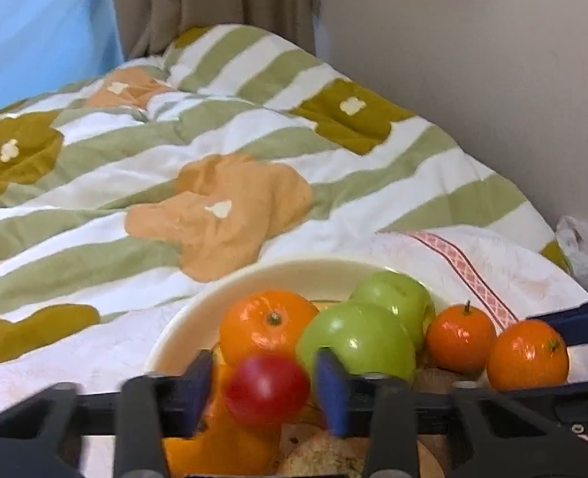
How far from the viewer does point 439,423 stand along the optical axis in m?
0.100

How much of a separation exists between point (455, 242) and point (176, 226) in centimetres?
40.6

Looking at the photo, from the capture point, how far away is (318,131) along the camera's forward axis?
2.569 ft

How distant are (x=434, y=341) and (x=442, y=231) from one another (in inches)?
6.40

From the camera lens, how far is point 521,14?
0.680 m

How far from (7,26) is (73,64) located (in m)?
0.270

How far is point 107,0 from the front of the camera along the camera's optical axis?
1094 mm

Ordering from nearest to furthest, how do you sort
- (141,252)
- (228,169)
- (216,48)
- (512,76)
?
(141,252), (228,169), (512,76), (216,48)

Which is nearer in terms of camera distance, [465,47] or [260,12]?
[465,47]

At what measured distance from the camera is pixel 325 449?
149 mm

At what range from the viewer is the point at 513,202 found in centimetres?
60.6

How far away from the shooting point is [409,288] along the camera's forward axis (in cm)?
22.8

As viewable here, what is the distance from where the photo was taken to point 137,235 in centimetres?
57.6

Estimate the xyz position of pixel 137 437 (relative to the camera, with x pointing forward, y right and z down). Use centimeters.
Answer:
(7.7, -3.2, 4.1)

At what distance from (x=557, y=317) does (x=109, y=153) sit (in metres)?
0.691

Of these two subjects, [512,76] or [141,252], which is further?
[512,76]

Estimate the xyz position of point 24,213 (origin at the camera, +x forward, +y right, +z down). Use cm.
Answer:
(59.8, -44.6, -4.9)

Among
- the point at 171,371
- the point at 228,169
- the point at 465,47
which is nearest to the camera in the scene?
the point at 171,371

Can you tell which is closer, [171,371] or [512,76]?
[171,371]

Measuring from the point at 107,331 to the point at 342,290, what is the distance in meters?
0.168

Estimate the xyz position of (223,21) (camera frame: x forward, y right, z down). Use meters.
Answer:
(1.080, -0.191, -0.623)

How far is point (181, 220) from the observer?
60.6 centimetres

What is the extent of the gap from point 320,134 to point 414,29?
18.36 inches
